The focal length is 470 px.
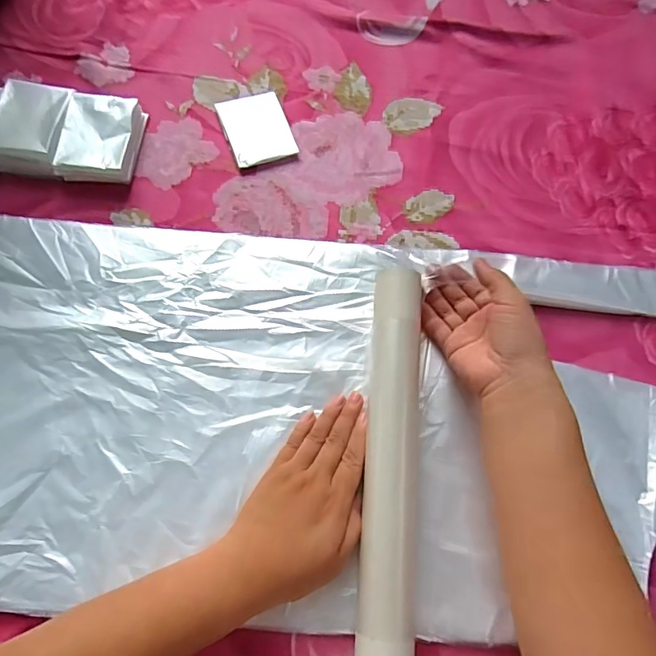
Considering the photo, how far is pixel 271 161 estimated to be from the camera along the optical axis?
0.469m

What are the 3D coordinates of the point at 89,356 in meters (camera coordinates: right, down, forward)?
(-0.199, 0.024, 0.391)

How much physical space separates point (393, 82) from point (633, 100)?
0.261m

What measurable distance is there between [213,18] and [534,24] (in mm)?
368

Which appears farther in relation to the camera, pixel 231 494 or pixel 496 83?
pixel 496 83

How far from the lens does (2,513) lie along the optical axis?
0.351 meters

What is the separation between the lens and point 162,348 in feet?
1.302

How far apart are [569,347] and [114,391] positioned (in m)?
0.389

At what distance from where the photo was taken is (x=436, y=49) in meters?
0.523

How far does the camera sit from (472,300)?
15.98 inches

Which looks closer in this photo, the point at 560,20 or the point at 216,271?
the point at 216,271

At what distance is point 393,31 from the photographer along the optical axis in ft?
1.730

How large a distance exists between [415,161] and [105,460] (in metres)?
0.394

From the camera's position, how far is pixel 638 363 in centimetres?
41.0

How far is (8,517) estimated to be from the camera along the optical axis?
13.78 inches

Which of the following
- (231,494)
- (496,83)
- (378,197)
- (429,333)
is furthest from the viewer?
(496,83)

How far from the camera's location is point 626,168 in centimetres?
47.8

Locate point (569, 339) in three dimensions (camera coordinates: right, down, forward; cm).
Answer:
(21.4, 1.1, 41.5)

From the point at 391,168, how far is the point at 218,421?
0.296 metres

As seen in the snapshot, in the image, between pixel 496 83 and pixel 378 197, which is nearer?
pixel 378 197

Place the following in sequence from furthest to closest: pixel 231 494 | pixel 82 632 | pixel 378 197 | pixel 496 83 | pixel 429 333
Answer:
pixel 496 83, pixel 378 197, pixel 429 333, pixel 231 494, pixel 82 632

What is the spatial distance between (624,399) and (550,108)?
31.4 centimetres

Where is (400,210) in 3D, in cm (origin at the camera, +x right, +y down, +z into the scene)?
(7.1, -11.4, 45.6)
